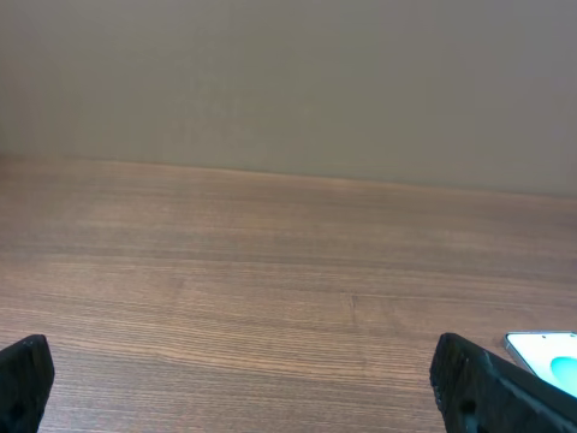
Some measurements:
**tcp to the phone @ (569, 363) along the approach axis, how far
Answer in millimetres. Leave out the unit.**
157

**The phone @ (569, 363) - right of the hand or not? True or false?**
True.

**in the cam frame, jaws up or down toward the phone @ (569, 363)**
down

